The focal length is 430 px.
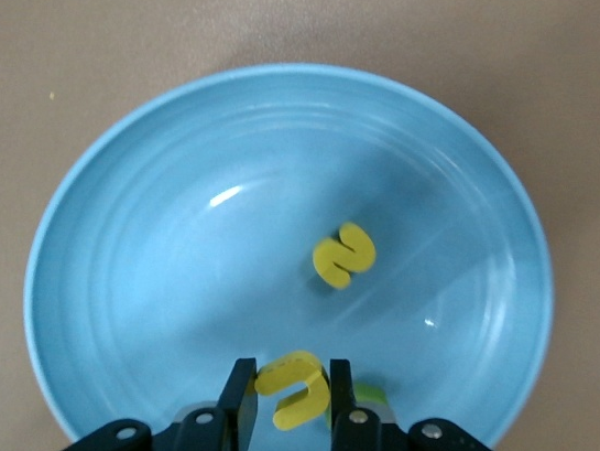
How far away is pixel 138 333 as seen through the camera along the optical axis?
180 mm

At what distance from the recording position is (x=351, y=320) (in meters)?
0.180

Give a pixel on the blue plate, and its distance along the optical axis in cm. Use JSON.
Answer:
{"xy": [128, 283], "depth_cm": 17.3}

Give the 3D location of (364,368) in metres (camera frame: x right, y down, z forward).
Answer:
(0.029, 0.063, 0.186)

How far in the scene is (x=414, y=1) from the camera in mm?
152

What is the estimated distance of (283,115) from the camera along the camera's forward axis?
0.153 m

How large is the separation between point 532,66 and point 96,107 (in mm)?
166

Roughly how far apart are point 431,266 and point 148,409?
0.135 metres

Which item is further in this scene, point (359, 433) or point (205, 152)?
point (205, 152)

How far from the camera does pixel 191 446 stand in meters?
0.104

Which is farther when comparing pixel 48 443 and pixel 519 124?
pixel 48 443

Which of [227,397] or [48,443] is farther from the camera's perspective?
[48,443]

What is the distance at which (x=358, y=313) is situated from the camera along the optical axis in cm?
17.9

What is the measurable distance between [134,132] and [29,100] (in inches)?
1.92

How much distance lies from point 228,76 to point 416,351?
134 millimetres

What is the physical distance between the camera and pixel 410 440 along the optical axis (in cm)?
10.8

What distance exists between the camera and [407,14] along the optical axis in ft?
0.502

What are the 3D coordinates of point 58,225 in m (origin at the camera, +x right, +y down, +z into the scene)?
(-0.085, 0.000, 0.154)
